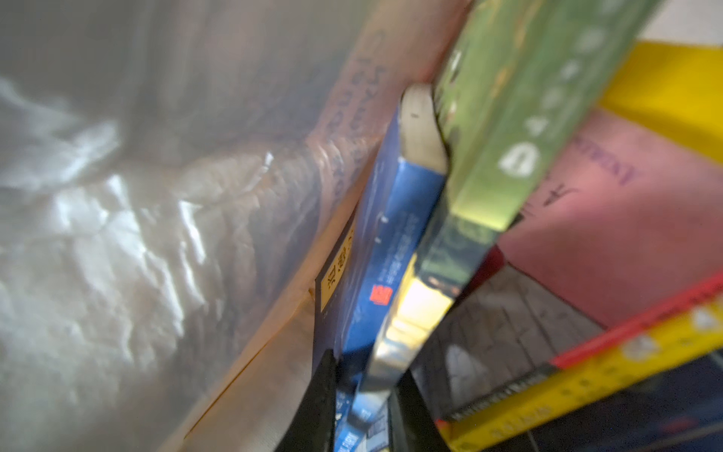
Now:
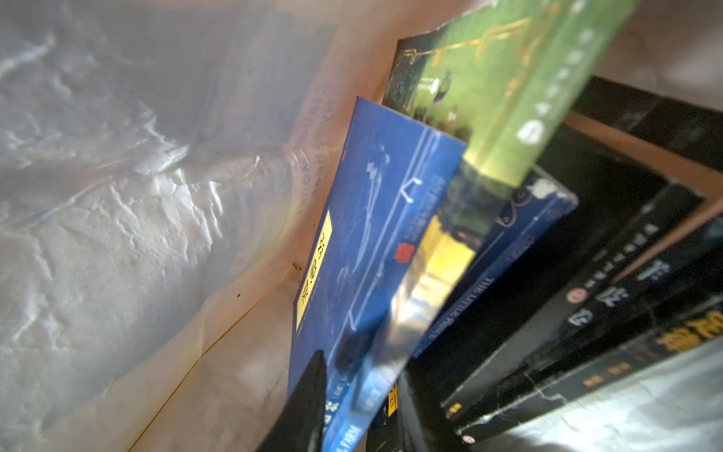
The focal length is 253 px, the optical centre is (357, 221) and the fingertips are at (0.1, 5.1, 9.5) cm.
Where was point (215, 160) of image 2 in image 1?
[195, 159]
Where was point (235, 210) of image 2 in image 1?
[228, 248]
